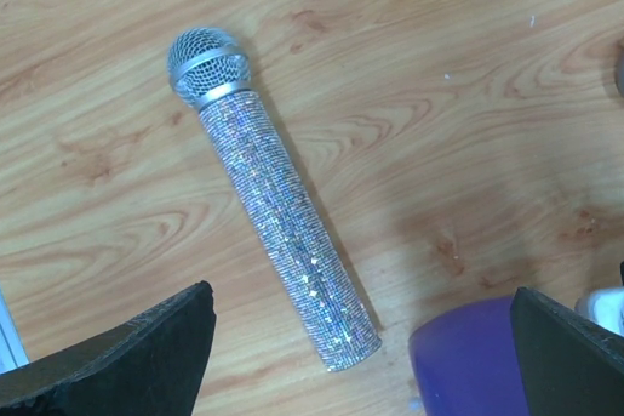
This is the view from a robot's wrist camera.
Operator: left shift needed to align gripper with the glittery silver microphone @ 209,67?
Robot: Yes.
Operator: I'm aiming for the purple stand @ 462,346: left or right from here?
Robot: Right.
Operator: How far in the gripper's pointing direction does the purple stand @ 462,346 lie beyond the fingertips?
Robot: 5.6 cm.
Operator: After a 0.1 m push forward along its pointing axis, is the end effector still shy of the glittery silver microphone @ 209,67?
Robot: Yes.
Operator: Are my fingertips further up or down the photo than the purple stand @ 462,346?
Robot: Up.
